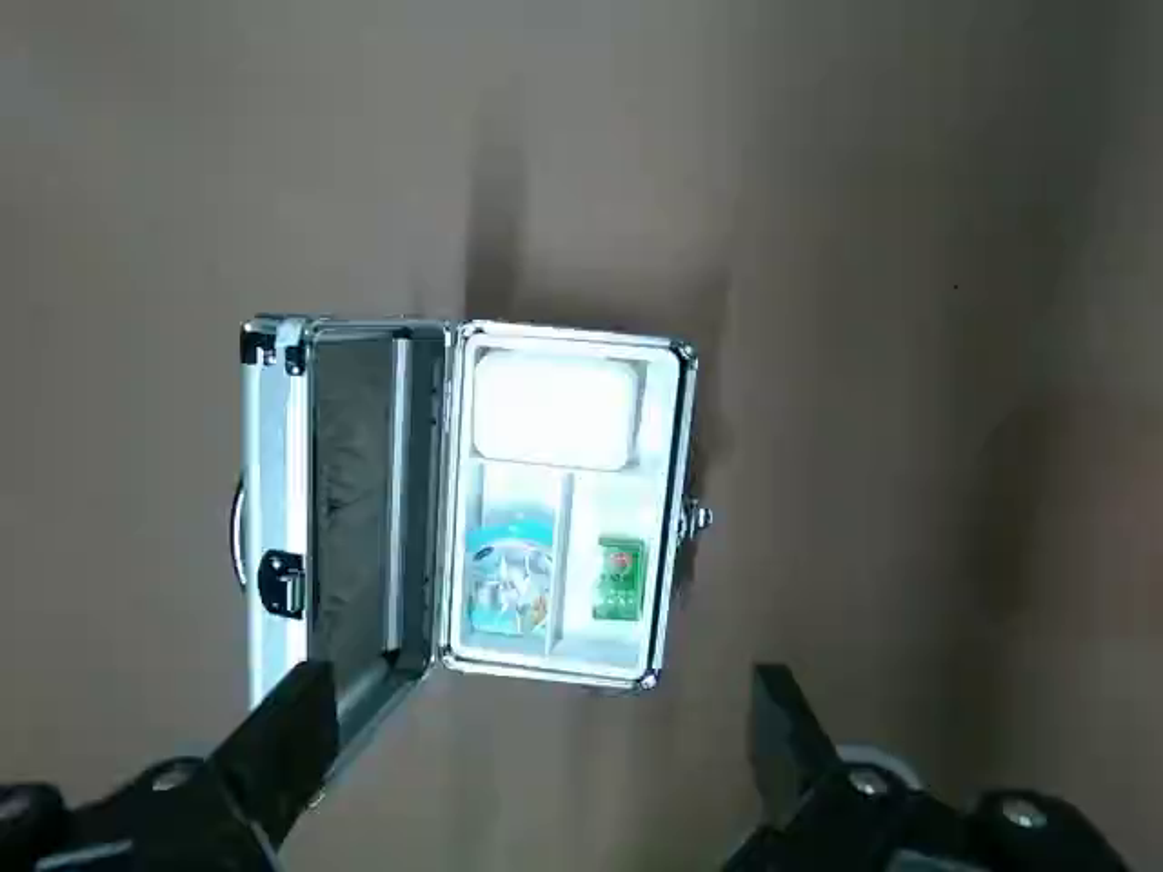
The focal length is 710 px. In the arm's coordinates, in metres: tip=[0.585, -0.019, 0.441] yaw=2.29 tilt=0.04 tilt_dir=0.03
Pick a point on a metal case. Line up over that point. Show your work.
Metal case: at (462, 498)
Going straight down, the gripper lands at: (593, 443)
Error right in the picture ≈ -0.094 m
Error up in the picture ≈ -0.042 m
Picture right, in the arm's axes = (cos(yaw), sin(yaw)) = (cos(2.29), sin(2.29)) = (-0.659, 0.752)
Picture up, in the arm's axes = (-sin(yaw), cos(yaw)) = (-0.752, -0.659)
Move = error right × picture right + error up × picture up = -0.094 × (-0.659, 0.752) + (-0.042) × (-0.752, -0.659) = (0.094, -0.043) m
Goal = tip + move = (0.585, -0.019) + (0.094, -0.043) = (0.679, -0.062) m
Distance to move = √(0.094² + (-0.043)²) = 0.103 m
Already lined up (within 0.02 m)? 0.103 ≥ 0.02, so no
